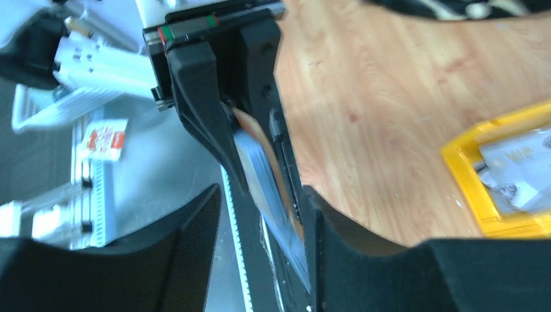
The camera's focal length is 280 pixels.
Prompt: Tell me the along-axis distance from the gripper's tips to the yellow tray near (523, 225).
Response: 5.2 cm

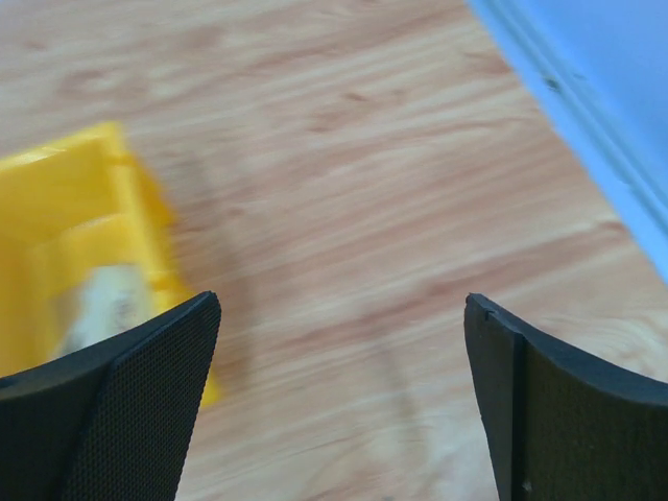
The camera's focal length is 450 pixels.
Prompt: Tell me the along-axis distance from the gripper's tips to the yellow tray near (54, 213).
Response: 13.9 cm

